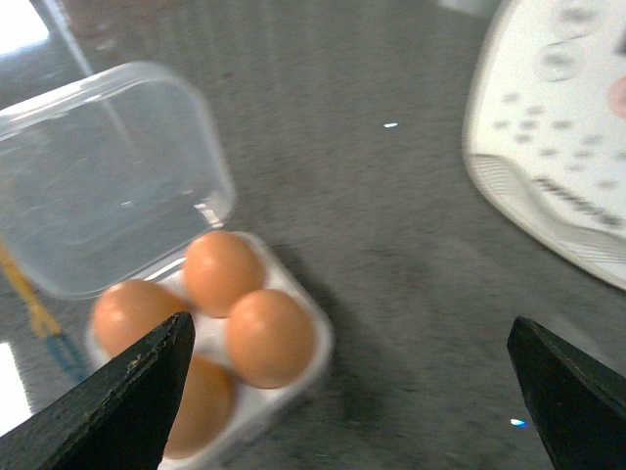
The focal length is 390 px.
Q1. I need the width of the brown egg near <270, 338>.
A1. approximately 4.0 centimetres

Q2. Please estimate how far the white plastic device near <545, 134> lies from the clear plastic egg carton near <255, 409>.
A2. approximately 19.4 centimetres

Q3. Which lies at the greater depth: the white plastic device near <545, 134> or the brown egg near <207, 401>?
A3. the white plastic device

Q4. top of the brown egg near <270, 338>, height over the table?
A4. approximately 6.0 centimetres

